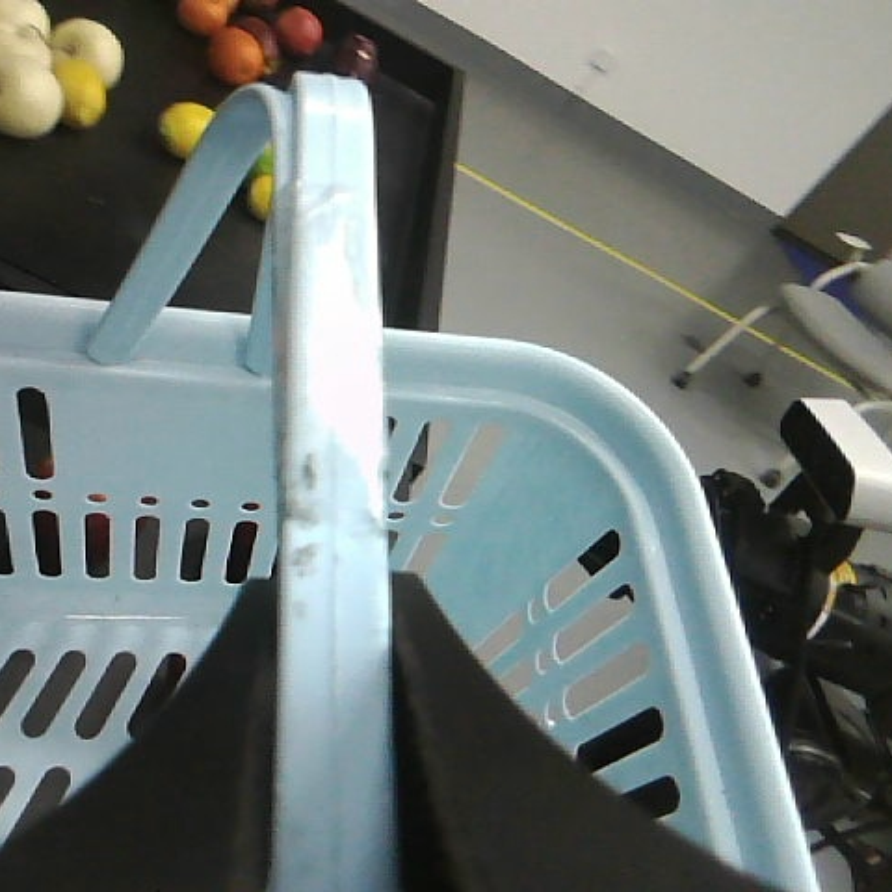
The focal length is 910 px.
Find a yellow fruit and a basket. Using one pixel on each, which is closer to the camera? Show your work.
Yellow fruit: at (82, 84), depth ~ 95.6 cm
Basket: at (12, 530), depth ~ 31.0 cm
Comparison: 31.0 < 95.6
Closer: basket
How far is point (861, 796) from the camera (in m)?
0.450
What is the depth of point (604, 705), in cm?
26.1
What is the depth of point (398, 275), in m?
1.109
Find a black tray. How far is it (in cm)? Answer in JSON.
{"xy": [62, 214], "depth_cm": 86.6}
